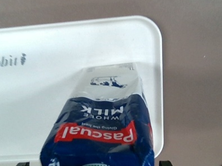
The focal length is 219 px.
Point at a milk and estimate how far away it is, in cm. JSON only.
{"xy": [103, 153], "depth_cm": 11.9}
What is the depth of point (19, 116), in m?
0.333
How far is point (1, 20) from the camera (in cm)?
29.7
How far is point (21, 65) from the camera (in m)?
0.309
